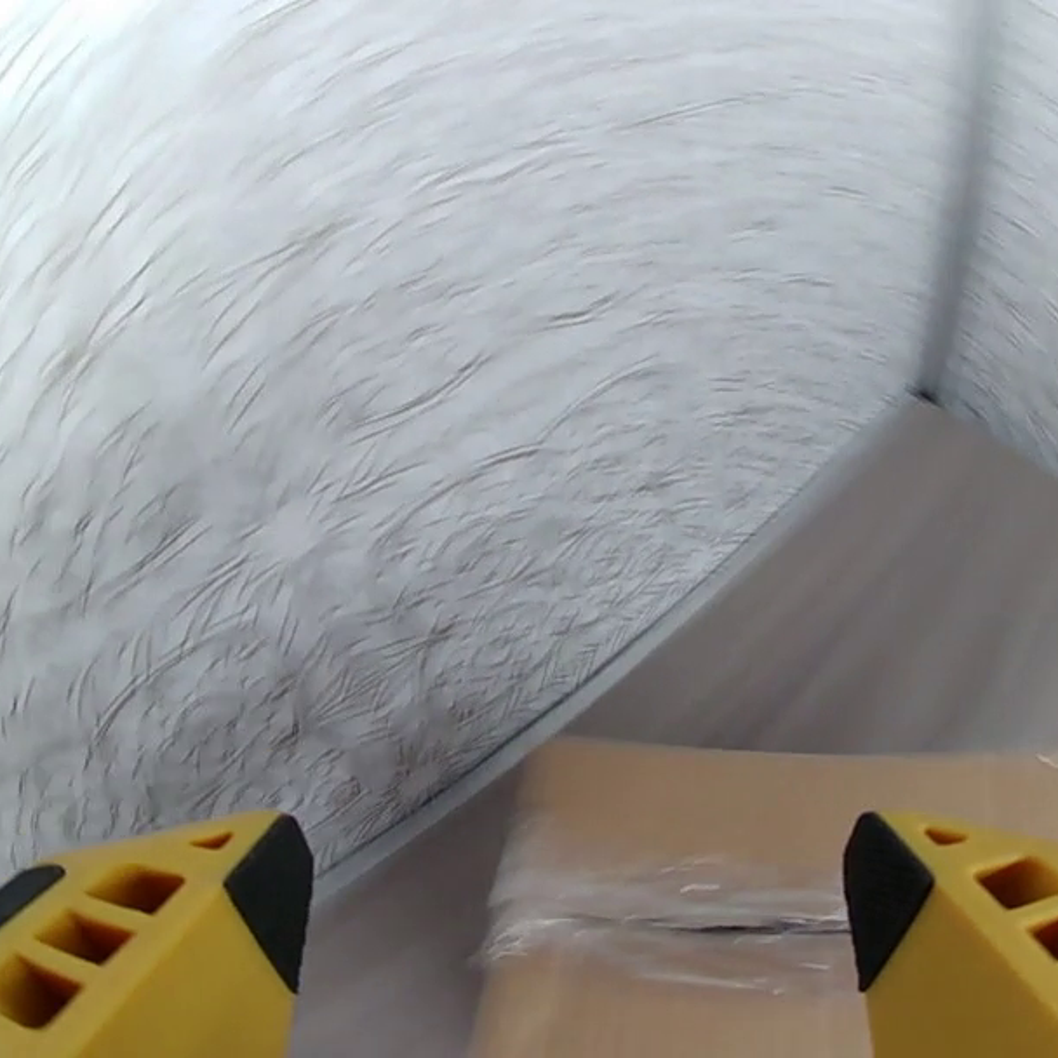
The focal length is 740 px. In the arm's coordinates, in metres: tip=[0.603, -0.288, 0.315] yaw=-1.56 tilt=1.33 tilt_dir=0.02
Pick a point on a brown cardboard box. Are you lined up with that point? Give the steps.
Brown cardboard box: pixel (669, 919)
Going straight down, the gripper lands at: (605, 1010)
Gap right in the image ≈ 0.021 m
Gap up in the image ≈ 0.031 m
Image right, in the arm's axes = (cos(yaw), sin(yaw)) = (cos(-1.56), sin(-1.56)) = (0.011, -1.000)
Image up, in the arm's axes = (-sin(yaw), cos(yaw)) = (1.000, 0.011)
Move = gap right × image right + gap up × image up = 0.021 × (0.011, -1.000) + 0.031 × (1.000, 0.011) = (0.031, -0.021) m
Target = tip + move = (0.603, -0.288) + (0.031, -0.021) = (0.634, -0.309) m
Distance to move = √(0.031² + (-0.021)²) = 0.037 m
Lined up (within 0.02 m)? 0.037 ≥ 0.02, so no
